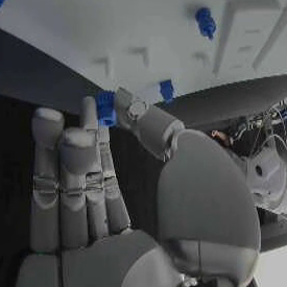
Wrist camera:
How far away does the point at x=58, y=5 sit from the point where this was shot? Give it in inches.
Roughly 2.7 inches
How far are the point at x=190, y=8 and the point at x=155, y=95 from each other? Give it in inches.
Roughly 6.3 inches
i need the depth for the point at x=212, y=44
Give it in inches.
Roughly 5.3 inches
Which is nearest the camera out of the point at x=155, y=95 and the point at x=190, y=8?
The point at x=190, y=8
